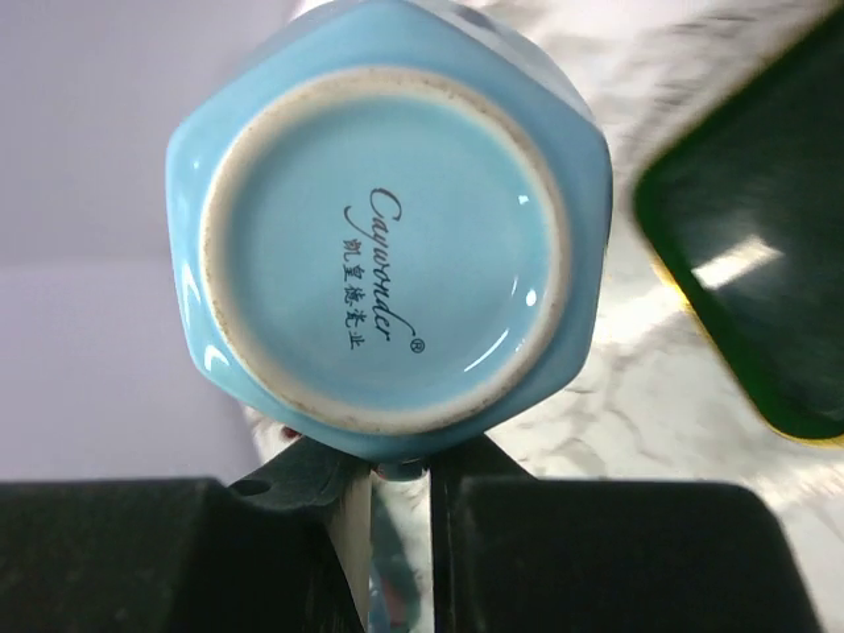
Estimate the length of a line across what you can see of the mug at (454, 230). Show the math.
Actual size: about 6.8 cm
Opposite edges: (169, 230), (608, 230)
Apparent size = 608 - 169 = 439 px
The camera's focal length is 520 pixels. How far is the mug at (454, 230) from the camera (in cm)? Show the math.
Depth = focal length * actual size / apparent size = 520 * 6.8 / 439 = 8.1 cm
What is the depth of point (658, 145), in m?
0.32
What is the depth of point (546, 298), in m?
0.08
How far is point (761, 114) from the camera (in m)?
0.27
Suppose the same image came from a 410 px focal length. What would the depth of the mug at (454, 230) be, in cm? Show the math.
Depth = focal length * actual size / apparent size = 410 * 6.8 / 439 = 6.4 cm
